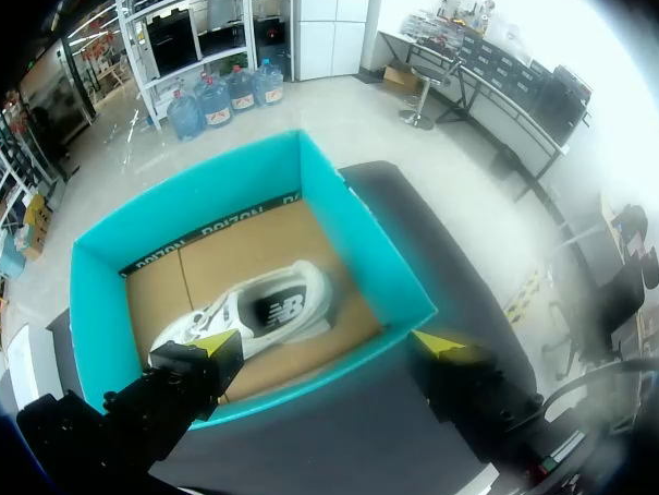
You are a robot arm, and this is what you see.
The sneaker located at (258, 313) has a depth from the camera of 0.258m.
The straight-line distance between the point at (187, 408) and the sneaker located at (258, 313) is 0.211m.
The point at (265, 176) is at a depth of 0.331m.
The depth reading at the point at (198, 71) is 1.758m.
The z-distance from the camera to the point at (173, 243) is 0.336m.
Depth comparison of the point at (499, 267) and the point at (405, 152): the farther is the point at (405, 152).
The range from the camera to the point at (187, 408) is 0.052m.
